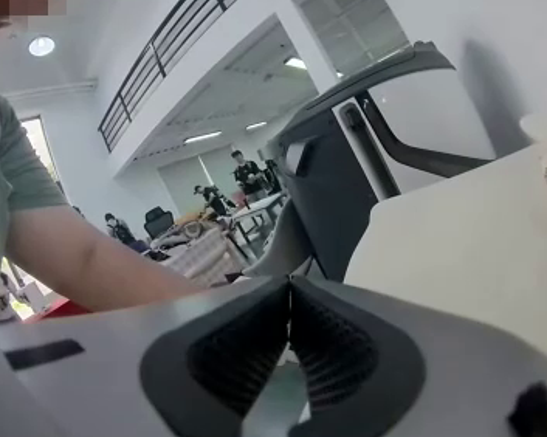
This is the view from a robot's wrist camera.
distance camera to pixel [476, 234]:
25 centimeters.
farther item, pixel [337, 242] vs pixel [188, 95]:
Pixel [188, 95].
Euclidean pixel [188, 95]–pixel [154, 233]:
218 centimeters.
